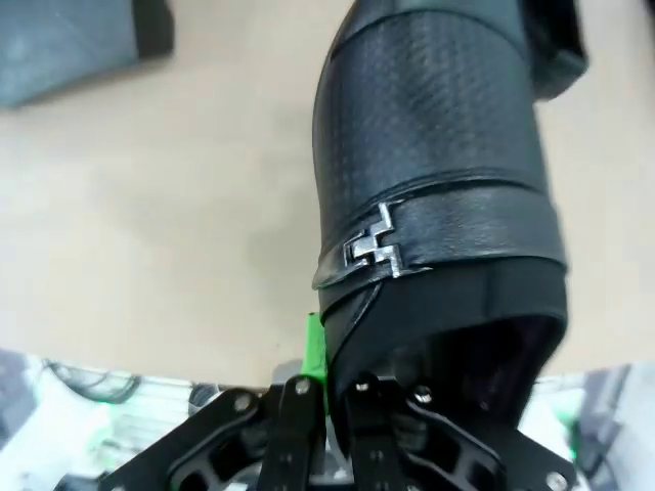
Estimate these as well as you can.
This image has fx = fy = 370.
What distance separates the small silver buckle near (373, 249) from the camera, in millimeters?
Roughly 100mm
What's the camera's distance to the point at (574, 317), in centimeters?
Roughly 32.1cm
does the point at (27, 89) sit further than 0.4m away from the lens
No
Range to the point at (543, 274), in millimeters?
Roughly 85mm
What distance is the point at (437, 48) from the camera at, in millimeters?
Roughly 105mm
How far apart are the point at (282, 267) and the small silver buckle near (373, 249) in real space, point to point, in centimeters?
Roughly 22.5cm
